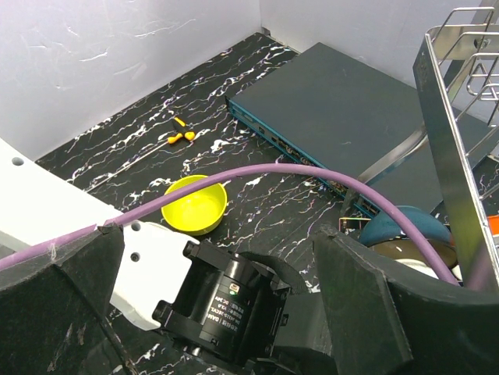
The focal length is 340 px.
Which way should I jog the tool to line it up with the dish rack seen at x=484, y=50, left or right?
right
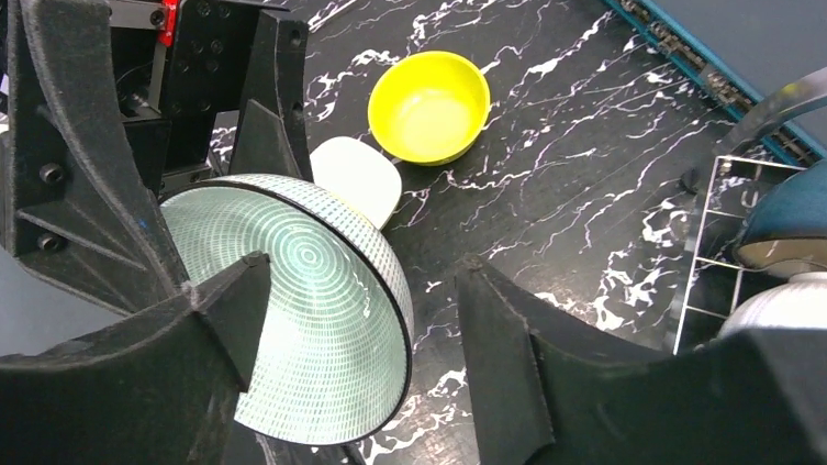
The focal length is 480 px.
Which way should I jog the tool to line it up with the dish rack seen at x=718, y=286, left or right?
right
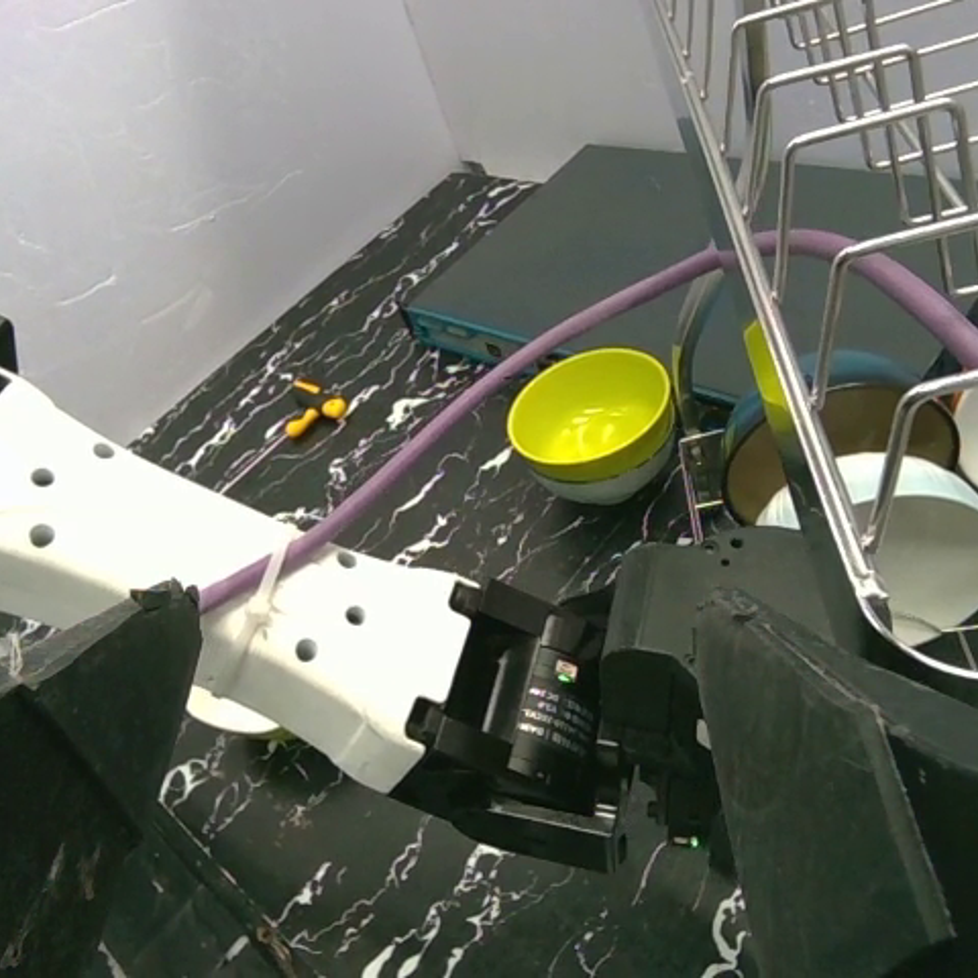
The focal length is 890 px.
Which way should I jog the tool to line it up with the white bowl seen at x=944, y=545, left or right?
right
